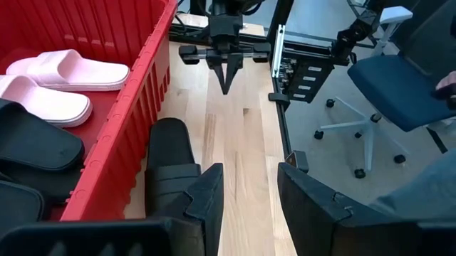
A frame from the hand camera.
Which side of the fingers is the black slide @ (41,150) on, and how far over?
A. 31.7 cm to the right
B. 31.7 cm to the left
B
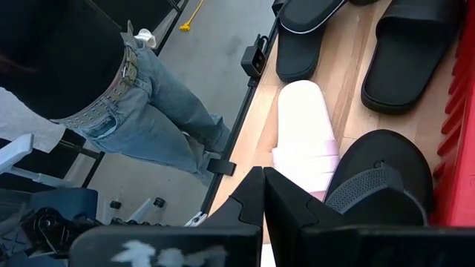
Which side of the fingers is the pink slide @ (306,158) on, and how far over?
A. 8.6 cm to the left
B. 8.6 cm to the right
B
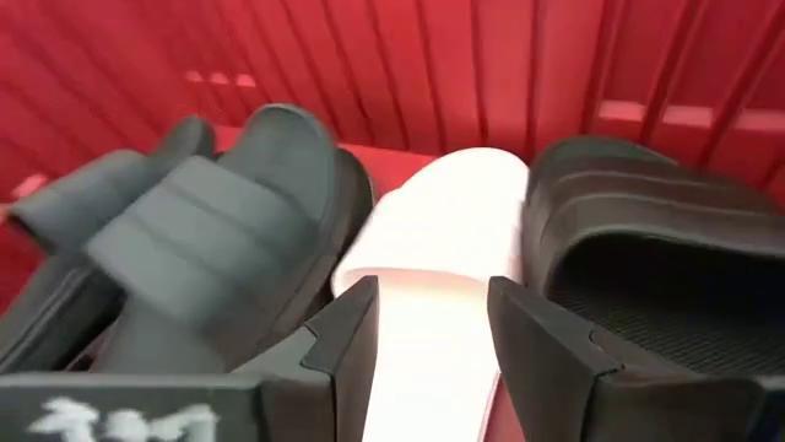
Which side of the fingers is the black slide @ (66,305) on, and how far over?
A. 19.3 cm to the right
B. 19.3 cm to the left
B
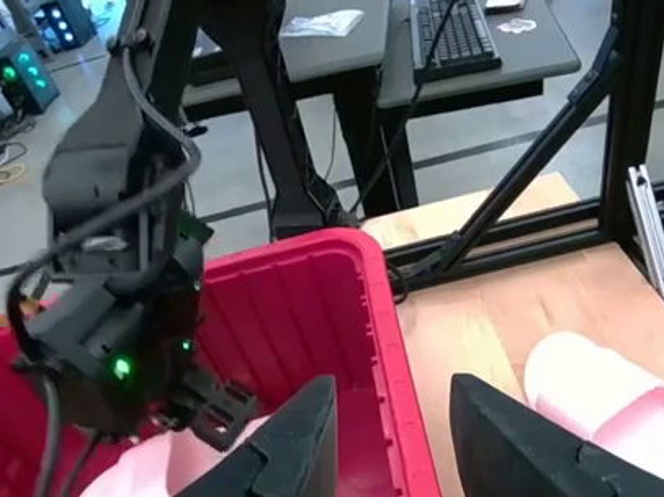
Which side of the fingers is the pink slide @ (592,391) on, and how far over?
A. 20.7 cm to the left
B. 20.7 cm to the right
B
